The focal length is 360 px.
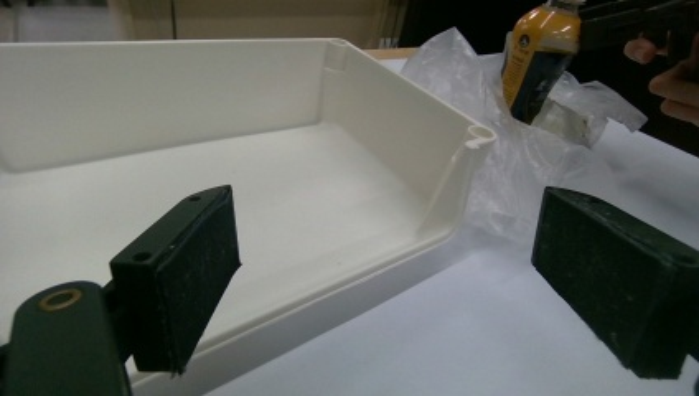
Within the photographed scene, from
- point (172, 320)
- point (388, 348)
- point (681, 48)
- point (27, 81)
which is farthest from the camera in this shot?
point (681, 48)

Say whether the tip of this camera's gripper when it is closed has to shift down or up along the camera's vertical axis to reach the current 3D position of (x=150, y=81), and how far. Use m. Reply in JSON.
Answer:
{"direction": "up", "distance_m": 0.094}

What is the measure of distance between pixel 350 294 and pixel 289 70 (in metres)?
0.211

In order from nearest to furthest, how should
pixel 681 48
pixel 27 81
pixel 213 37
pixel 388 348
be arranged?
pixel 388 348 → pixel 27 81 → pixel 681 48 → pixel 213 37

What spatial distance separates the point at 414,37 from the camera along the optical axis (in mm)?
1694

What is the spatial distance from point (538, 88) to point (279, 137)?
0.247 metres

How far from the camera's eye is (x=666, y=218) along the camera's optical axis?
332mm

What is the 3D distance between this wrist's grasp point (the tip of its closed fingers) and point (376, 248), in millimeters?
137

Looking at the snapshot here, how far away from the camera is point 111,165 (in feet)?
0.879

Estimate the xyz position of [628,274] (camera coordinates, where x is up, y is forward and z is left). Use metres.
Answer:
(-0.015, 0.071, -0.056)

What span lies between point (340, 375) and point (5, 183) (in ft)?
0.817

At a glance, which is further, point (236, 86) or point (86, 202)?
point (236, 86)

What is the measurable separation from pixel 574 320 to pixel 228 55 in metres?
0.314

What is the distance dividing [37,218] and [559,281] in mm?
274

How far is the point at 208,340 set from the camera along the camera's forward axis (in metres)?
0.154

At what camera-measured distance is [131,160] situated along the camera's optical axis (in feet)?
0.902

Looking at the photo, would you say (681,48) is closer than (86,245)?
No

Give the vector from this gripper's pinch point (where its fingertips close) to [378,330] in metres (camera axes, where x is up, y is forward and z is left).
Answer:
(-0.067, 0.088, -0.007)

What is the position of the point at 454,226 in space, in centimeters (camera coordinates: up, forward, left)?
(-1.9, 23.4, -6.8)

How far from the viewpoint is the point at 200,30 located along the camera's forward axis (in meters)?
1.434

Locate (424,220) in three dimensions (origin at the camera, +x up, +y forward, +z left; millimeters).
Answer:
(-16, 256, -53)

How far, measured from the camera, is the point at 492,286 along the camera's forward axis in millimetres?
238

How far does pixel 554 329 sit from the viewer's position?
0.717ft

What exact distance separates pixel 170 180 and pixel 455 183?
20.5cm

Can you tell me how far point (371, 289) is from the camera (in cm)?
22.1

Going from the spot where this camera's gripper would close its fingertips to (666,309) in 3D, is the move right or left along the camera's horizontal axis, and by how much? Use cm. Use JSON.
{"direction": "right", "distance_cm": 4.8}

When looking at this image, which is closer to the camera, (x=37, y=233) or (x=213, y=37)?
(x=37, y=233)
